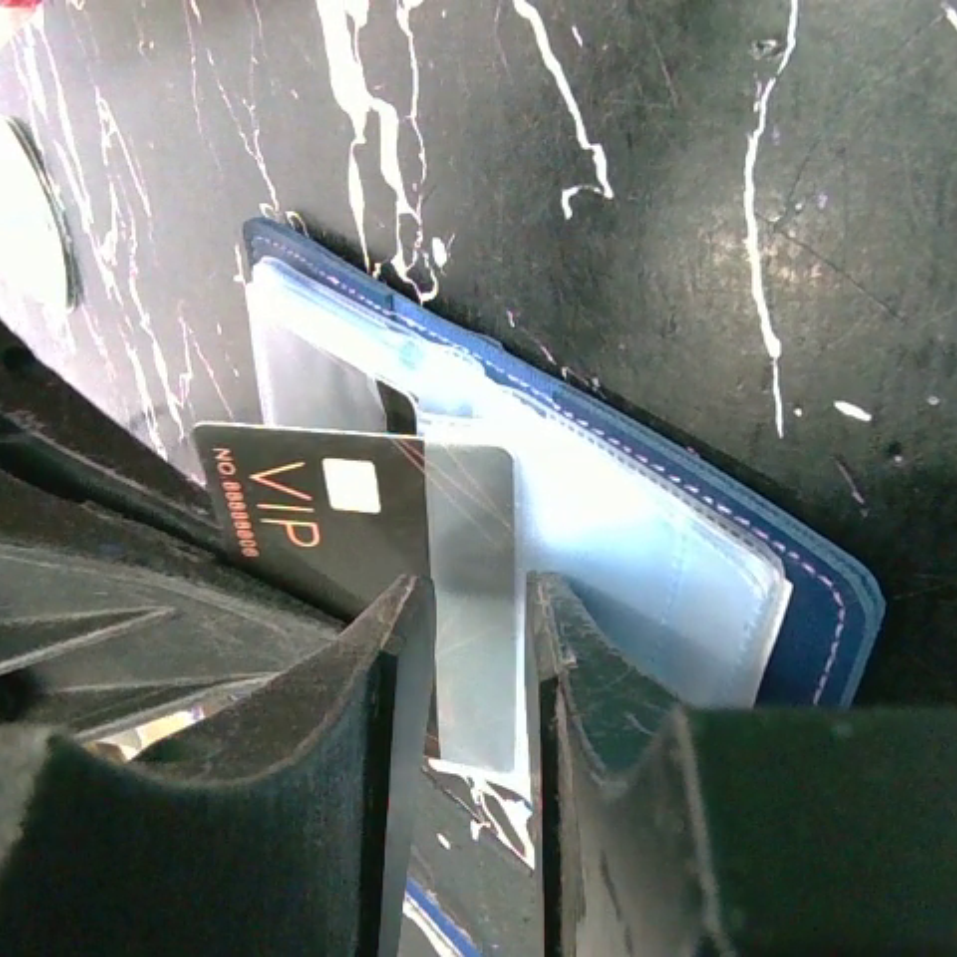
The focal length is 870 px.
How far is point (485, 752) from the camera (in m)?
0.184
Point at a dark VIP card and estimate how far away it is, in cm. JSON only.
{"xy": [316, 493], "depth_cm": 14.9}
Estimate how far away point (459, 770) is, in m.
0.189
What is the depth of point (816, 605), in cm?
10.4
